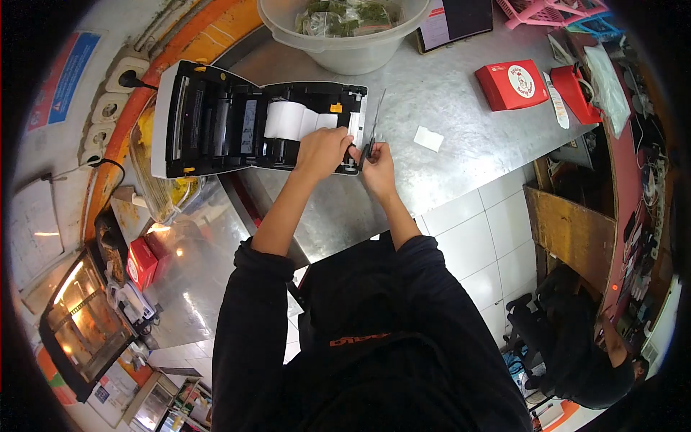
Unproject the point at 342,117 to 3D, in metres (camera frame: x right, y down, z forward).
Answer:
(-0.014, -0.197, 0.362)

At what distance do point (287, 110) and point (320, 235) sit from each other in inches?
11.38

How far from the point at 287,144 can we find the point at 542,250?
5.465ft

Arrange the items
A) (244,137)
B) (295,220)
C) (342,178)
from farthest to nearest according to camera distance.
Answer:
(342,178)
(244,137)
(295,220)

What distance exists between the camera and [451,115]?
0.415 m

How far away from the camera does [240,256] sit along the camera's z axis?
0.889 feet

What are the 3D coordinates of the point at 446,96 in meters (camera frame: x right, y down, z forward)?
(0.217, -0.294, 0.401)

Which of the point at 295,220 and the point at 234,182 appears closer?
the point at 295,220

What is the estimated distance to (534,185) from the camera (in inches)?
38.52

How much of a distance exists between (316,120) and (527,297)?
196.5 centimetres

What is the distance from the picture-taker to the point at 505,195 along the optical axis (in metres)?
1.135

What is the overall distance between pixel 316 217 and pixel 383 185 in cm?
19.4

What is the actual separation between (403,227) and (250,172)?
14.54 inches

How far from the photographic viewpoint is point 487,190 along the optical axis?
1.136 metres

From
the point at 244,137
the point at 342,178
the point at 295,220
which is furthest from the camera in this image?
the point at 342,178

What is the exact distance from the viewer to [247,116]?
0.372m

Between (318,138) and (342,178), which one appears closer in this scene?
(318,138)

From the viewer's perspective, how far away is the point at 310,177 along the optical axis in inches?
12.41

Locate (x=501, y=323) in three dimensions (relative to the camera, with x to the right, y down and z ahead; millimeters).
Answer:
(1344, 854, 1477)

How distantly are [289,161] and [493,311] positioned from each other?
6.158ft

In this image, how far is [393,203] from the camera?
369 millimetres

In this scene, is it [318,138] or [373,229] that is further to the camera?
[373,229]

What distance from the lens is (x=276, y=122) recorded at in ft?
1.061
